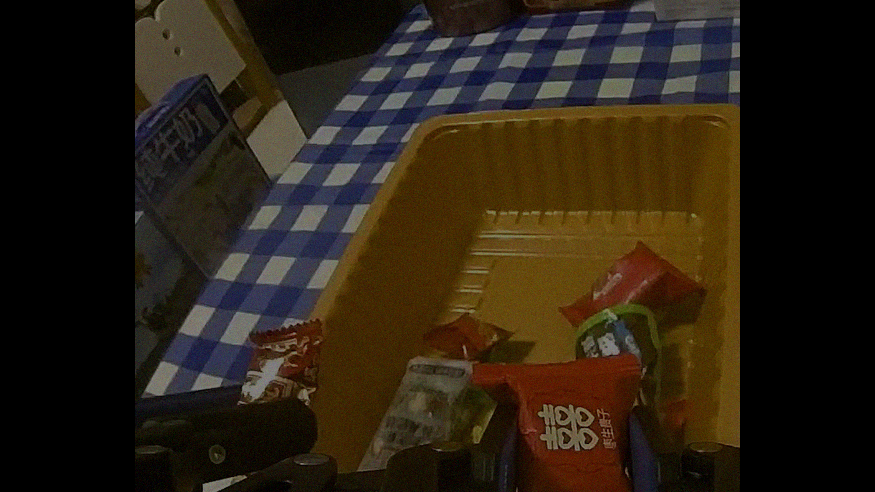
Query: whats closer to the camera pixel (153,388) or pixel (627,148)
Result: Pixel (627,148)
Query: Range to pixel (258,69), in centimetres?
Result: Approximately 158.6 centimetres
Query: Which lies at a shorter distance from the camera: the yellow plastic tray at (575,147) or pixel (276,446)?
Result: Pixel (276,446)
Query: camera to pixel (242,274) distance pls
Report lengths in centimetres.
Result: Approximately 48.2 centimetres
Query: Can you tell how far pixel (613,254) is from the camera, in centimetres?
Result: Approximately 35.9 centimetres
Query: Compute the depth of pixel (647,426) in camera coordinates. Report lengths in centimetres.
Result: Approximately 11.3 centimetres
